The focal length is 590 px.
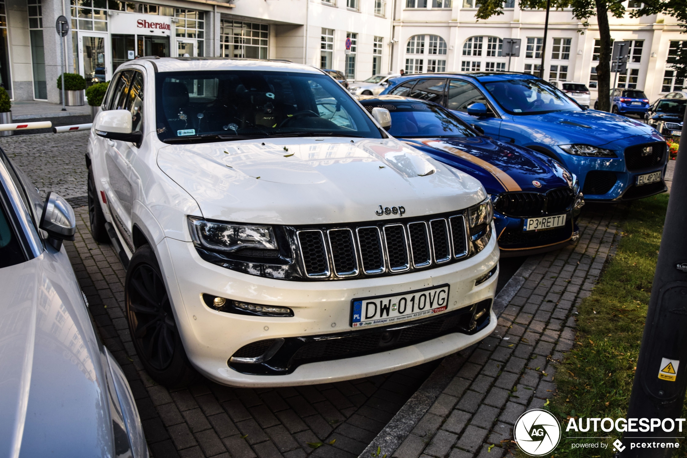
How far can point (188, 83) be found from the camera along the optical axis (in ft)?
13.7

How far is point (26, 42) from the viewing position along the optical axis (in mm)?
22078

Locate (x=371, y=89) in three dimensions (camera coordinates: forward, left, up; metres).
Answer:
(30.12, -1.45, 7.12)

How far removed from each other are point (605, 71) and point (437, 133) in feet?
37.2

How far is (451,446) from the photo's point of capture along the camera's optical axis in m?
2.95

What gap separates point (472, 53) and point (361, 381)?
168 feet

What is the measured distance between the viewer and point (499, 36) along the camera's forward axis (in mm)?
49406

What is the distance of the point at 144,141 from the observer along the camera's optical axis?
3834 millimetres

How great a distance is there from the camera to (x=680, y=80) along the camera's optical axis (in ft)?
80.9

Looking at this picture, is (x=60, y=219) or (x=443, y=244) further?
(x=443, y=244)

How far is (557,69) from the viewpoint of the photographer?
4916cm

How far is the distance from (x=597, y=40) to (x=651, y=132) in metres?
45.2

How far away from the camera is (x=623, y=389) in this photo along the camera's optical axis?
11.4ft

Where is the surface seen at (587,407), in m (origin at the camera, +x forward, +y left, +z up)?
(3.28, -1.36, -0.99)

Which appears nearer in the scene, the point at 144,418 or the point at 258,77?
the point at 144,418

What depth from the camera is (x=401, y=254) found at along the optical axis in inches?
120

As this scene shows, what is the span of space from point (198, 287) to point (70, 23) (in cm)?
2283

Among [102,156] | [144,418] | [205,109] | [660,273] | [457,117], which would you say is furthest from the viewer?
[457,117]

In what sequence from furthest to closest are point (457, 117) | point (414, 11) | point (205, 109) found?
point (414, 11)
point (457, 117)
point (205, 109)

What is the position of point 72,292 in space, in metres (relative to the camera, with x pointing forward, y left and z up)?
(2.31, 1.06, -0.25)

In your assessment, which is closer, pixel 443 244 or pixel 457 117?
pixel 443 244

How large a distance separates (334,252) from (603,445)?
1.67m

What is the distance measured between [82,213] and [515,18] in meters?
48.4
